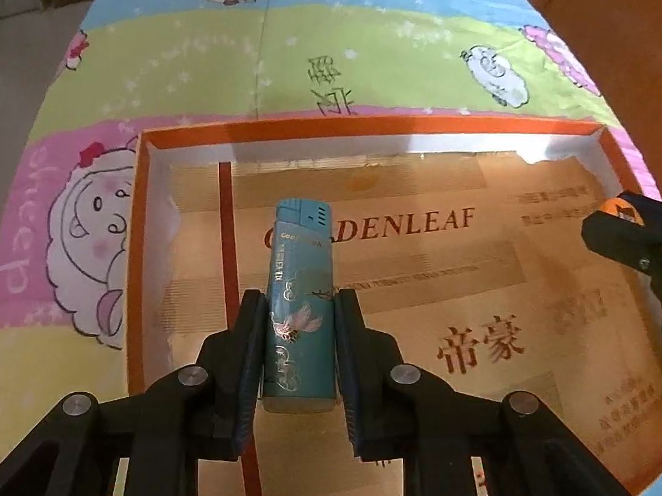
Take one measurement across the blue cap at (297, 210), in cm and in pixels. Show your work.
Physical size ≈ 2.0 cm
Opposite edges: (277, 204), (331, 221)
Apparent size = √((331 − 277)² + (221 − 204)²) = 57 px
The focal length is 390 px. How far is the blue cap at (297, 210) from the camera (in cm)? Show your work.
Distance from the camera = focal length × physical size ÷ apparent size = 390 × 2.0 ÷ 57 = 13.7 cm
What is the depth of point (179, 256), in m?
0.174
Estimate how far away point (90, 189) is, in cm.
19.2
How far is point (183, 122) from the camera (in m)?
0.222
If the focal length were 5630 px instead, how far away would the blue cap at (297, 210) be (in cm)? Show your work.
Distance from the camera = focal length × physical size ÷ apparent size = 5630 × 2.0 ÷ 57 = 197.5 cm
